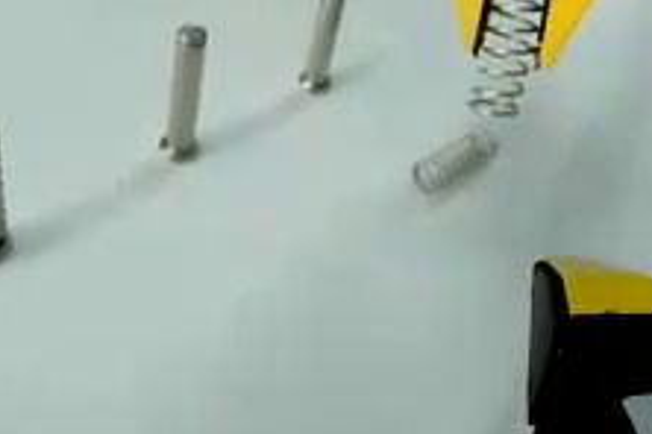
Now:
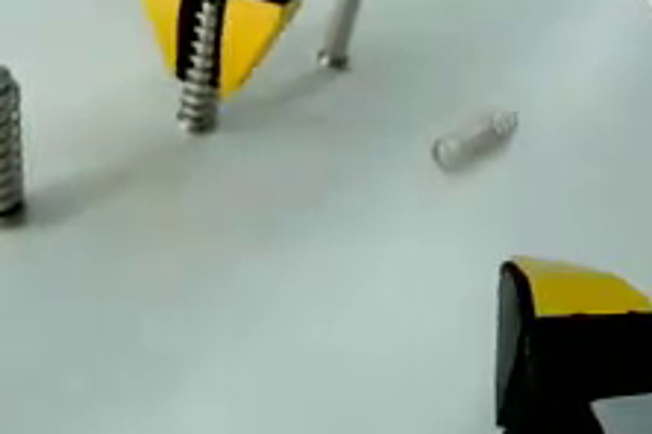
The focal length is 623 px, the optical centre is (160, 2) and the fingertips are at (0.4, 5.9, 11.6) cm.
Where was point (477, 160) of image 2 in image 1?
[459, 179]
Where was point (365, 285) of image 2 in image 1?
[348, 308]
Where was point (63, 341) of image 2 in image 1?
[48, 370]
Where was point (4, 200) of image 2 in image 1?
out of view
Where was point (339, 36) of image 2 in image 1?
[320, 59]
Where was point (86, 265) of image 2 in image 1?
[73, 294]
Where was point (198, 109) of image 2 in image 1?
[180, 137]
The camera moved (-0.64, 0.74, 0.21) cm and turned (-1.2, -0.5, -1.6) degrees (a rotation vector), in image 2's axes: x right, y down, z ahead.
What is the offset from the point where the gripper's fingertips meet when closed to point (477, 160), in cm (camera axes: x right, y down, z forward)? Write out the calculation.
Match in image 1: (459, 179)
Lens distortion: too large to triangulate
Depth by eye ≈ 24.7 cm
Right of the camera ≈ 14.2 cm
Down from the camera ≈ 7.1 cm
From the fingertips = (right, down, depth) - fingertips = (14.2, 7.1, 24.7) - (0.4, 5.9, 11.6) = (13.8, 1.2, 13.1) cm
Between the fingers? no
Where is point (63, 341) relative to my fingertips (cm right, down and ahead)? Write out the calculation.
Match in image 1: (48, 370)
Lens distortion: too large to triangulate
Depth by eye ≈ 15.9 cm
Right of the camera ≈ -2.8 cm
Down from the camera ≈ 9.8 cm
From the fingertips = (right, down, depth) - fingertips = (-2.8, 9.8, 15.9) - (0.4, 5.9, 11.6) = (-3.2, 3.9, 4.3) cm
Between the fingers? no
